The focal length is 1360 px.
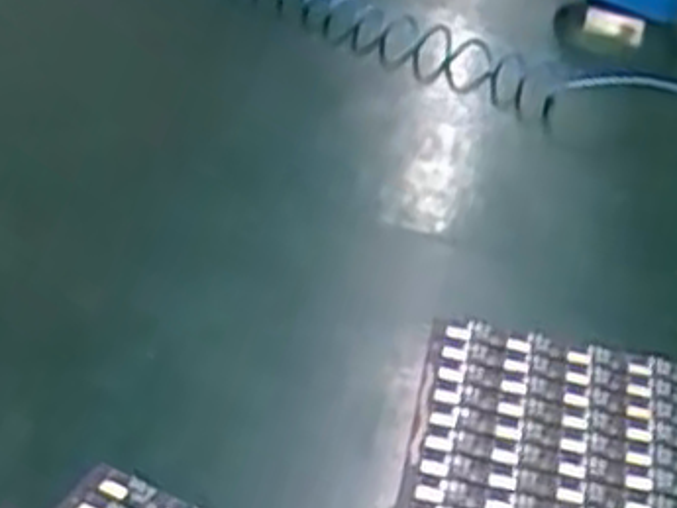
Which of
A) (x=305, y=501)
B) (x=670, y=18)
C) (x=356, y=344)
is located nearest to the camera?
(x=305, y=501)

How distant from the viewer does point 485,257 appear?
47.0 centimetres

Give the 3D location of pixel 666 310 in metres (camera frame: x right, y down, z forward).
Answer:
(0.110, 0.019, 0.451)

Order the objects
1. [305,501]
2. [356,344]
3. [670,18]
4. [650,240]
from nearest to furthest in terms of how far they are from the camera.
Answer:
[305,501] < [356,344] < [650,240] < [670,18]

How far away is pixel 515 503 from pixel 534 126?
20.4 cm

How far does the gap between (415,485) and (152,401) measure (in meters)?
0.081

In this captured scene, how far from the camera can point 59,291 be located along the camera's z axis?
0.441m

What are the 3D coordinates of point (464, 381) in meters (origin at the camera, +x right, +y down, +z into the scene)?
(0.038, 0.039, 0.416)

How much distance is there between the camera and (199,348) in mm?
423

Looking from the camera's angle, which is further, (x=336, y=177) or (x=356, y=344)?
(x=336, y=177)

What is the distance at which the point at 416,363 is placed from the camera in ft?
1.382

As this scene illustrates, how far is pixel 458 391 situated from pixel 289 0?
23.6cm

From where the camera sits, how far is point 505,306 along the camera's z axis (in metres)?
0.447

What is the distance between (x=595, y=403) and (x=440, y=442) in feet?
0.171

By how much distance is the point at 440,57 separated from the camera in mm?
568

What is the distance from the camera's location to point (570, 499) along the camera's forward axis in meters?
0.384

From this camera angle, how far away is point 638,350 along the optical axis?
1.426ft

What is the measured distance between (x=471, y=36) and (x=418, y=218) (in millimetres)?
131

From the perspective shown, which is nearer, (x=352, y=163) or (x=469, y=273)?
(x=469, y=273)

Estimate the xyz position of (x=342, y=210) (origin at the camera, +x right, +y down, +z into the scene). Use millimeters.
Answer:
(2, -16, 491)

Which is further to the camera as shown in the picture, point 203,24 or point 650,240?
point 203,24

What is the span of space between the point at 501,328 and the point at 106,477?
133 millimetres

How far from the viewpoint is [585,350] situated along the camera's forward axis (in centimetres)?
42.9
